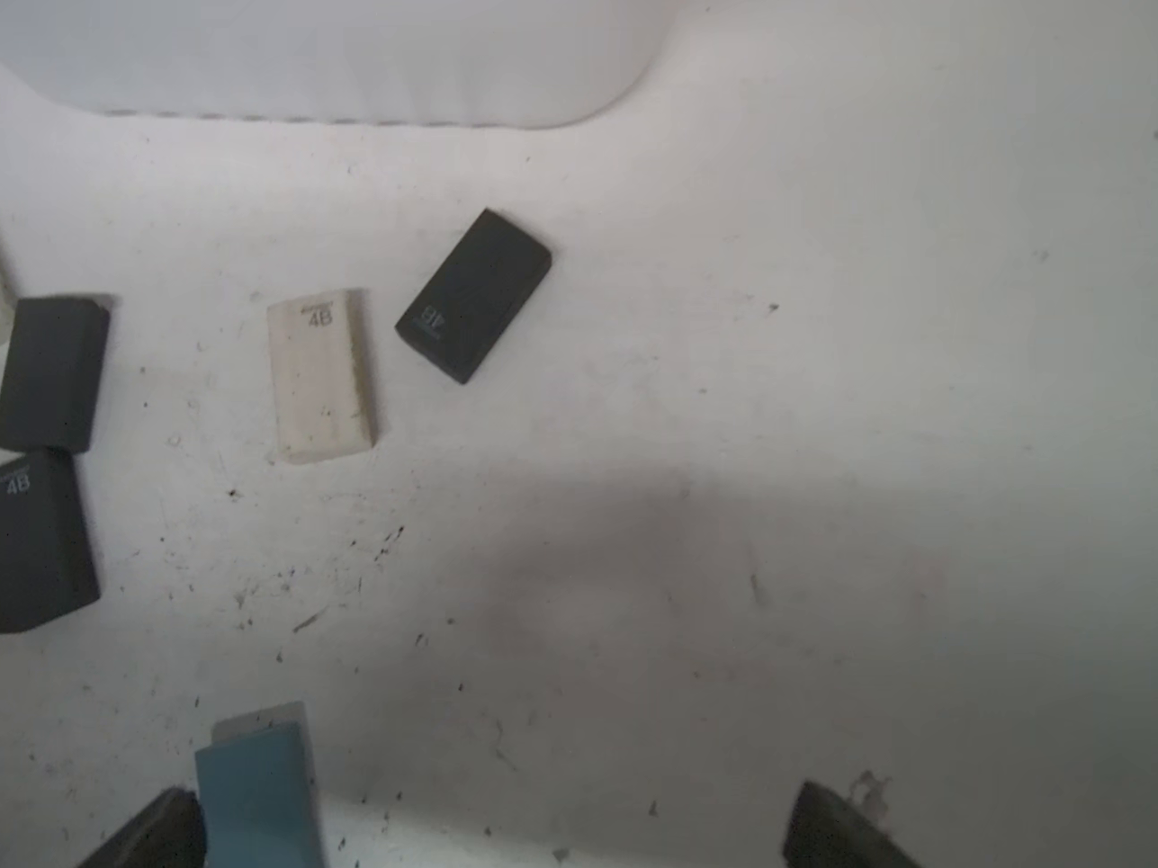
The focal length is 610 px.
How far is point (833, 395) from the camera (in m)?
0.171
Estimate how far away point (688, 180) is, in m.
0.188
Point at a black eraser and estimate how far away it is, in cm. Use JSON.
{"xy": [485, 280], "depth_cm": 17.7}
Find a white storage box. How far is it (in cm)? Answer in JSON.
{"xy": [419, 32], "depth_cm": 15.4}
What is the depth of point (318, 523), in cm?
17.6
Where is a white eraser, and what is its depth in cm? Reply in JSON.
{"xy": [318, 362], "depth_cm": 17.5}
